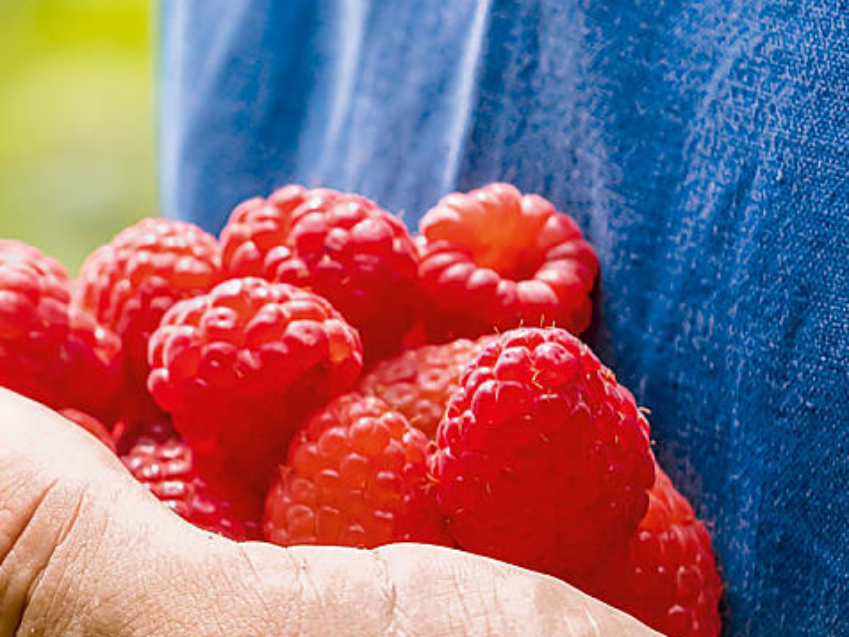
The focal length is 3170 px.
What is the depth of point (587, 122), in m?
0.321
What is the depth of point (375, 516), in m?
0.302
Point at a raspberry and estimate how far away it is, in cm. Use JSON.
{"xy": [541, 455], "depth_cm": 29.0}
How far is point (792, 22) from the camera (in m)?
0.299
